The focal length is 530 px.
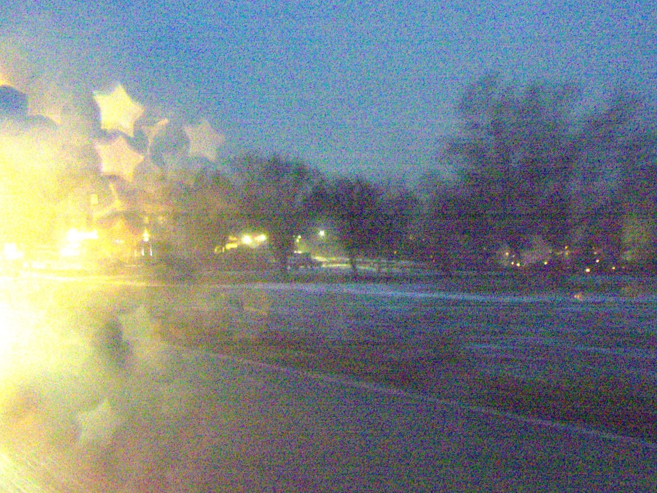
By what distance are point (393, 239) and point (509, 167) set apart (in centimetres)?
1117

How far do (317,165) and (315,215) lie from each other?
23.9 ft

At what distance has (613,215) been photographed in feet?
69.8

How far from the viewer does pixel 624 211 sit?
21105 millimetres

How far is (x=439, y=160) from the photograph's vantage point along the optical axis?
21765mm

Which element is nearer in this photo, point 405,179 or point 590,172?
point 590,172

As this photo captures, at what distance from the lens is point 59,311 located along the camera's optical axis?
15327mm

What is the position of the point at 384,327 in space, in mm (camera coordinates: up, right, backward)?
(-1498, 1055, -9964)

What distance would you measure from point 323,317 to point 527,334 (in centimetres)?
475

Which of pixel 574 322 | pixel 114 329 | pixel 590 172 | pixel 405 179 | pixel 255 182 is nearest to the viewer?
pixel 574 322

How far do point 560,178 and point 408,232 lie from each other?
11565 millimetres

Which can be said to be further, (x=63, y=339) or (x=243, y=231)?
(x=243, y=231)

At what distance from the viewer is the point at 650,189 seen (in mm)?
20733

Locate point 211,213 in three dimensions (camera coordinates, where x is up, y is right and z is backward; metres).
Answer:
(2.41, -8.65, -39.79)

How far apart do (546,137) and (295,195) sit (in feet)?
63.1

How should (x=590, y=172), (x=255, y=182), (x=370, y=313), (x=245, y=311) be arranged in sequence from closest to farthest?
(x=370, y=313) < (x=245, y=311) < (x=590, y=172) < (x=255, y=182)

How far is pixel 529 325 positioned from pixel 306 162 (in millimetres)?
26790

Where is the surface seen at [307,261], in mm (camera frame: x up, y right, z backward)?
(-2017, -2817, -73737)

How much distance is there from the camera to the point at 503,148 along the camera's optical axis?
20.1 m

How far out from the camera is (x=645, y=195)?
814 inches

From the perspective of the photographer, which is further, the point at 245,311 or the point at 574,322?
the point at 245,311

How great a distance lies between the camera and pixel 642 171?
842 inches

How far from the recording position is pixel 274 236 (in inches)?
1401
